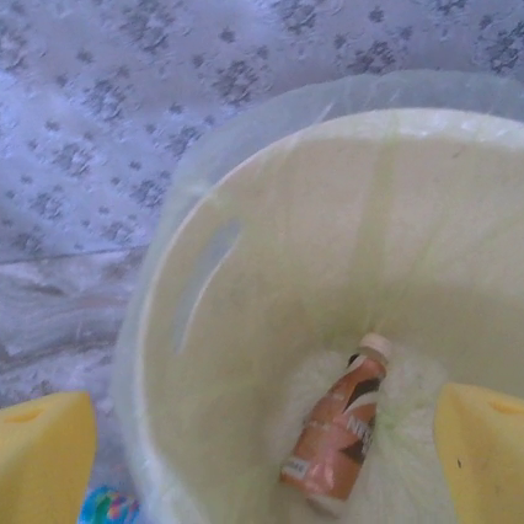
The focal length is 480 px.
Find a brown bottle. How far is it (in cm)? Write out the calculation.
Position in the image: (337, 432)
Edges: (307, 498), (382, 339)
Size in the image = √((382 − 307)² + (498 − 339)²) = 176 px
Actual size ≈ 15.8 cm
Distance from the camera = focal length × actual size ÷ size in the image = 480 × 15.8 ÷ 176 = 43.1 cm
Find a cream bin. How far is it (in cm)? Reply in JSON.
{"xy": [234, 304], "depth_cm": 32.1}
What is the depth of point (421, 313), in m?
0.429
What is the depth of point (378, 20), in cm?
37.2
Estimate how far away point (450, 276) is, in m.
0.371
